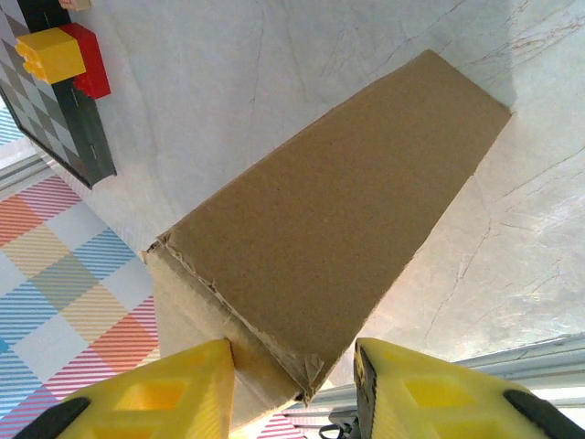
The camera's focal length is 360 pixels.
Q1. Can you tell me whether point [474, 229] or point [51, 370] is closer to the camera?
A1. It's point [474, 229].

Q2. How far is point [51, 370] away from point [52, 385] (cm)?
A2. That's roughly 2.5 centimetres.

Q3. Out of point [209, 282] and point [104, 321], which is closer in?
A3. Going with point [209, 282].

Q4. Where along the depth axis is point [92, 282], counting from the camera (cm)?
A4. Somewhere near 71.6 centimetres.

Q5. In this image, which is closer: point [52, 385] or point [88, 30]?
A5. Point [88, 30] is nearer.

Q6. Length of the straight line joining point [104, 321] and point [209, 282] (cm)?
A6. It comes to 71.2 centimetres.

